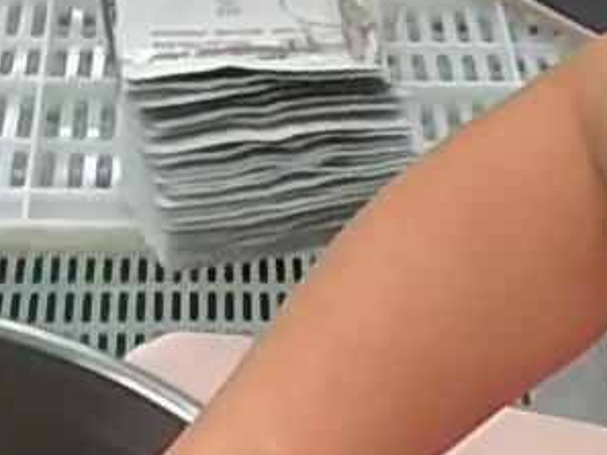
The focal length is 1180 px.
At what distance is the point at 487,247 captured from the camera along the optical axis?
33.1cm

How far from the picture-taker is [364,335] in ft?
1.087

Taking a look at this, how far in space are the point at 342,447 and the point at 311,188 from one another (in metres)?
0.280

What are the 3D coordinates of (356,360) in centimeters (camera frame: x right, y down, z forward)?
(1.5, 3.7, 33.1)

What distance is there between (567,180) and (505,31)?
1.611ft

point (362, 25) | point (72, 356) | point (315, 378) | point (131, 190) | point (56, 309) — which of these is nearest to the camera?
point (315, 378)

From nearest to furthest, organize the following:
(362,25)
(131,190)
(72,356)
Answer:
1. (72,356)
2. (131,190)
3. (362,25)

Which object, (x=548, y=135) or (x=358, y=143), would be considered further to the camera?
(x=358, y=143)

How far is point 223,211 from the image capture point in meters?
0.593

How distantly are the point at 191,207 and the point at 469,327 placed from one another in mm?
279

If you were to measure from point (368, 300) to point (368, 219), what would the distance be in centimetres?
2.7

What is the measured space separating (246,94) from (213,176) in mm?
47

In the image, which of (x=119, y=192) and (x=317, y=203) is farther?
(x=119, y=192)

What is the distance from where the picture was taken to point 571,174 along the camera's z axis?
334 millimetres

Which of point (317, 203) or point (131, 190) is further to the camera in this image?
point (131, 190)

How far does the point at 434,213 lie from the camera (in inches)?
13.38

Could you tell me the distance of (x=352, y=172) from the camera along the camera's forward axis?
1.975 feet

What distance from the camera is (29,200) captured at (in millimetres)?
669

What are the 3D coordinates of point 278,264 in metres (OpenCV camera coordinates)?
(-0.013, 0.019, 0.615)

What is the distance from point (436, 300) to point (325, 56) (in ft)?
1.352

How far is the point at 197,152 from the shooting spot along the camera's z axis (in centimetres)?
59.4

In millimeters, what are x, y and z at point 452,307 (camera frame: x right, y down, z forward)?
(42, 22, 332)

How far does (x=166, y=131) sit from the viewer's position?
596mm
